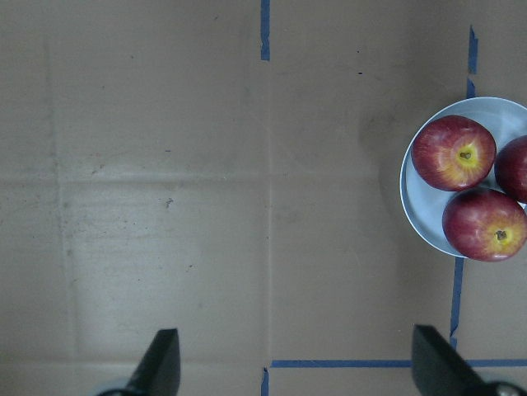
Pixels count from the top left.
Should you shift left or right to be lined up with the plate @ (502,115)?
right
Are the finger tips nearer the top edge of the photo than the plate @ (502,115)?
no
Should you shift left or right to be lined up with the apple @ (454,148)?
right
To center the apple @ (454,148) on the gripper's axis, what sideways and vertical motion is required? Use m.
right 0.175 m and up 0.087 m
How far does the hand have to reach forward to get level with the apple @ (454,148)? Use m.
0.225 m
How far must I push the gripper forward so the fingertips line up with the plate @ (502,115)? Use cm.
28.5 cm
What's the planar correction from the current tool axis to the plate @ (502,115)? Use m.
right 0.258 m and up 0.126 m
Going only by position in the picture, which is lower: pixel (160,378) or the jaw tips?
pixel (160,378)
